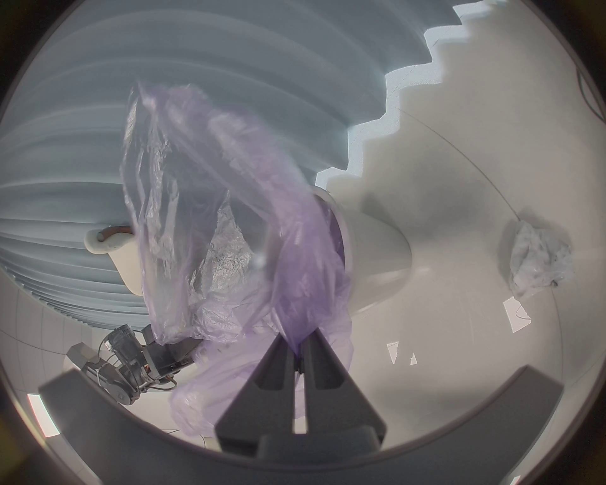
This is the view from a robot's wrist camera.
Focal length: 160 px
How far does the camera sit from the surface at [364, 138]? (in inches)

15.6 in

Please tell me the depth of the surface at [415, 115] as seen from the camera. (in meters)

0.271 m

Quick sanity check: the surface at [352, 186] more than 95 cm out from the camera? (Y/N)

N

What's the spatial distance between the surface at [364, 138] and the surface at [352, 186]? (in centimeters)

14.6 cm

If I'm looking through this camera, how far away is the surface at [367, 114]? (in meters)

0.333 m

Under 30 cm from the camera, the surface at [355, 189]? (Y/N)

N

